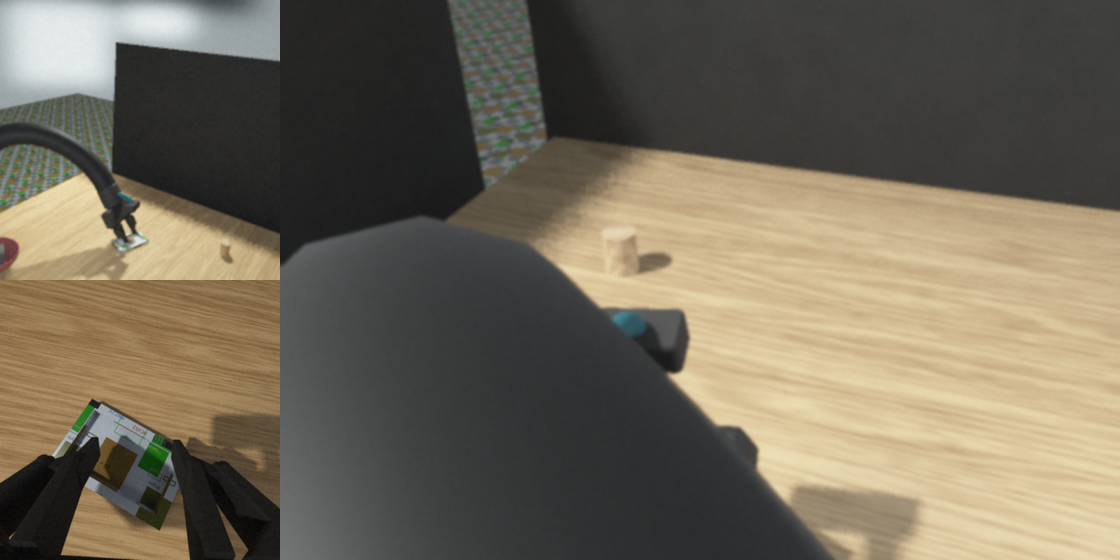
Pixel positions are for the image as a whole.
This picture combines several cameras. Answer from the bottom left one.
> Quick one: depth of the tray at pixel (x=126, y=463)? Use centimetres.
11.7 cm
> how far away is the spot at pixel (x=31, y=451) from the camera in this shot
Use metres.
0.117 m
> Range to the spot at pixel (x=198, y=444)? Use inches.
5.1 in
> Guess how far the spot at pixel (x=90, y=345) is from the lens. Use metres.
0.145 m
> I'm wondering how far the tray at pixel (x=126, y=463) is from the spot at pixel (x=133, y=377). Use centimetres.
8.9 cm
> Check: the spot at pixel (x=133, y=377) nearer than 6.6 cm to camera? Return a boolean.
false
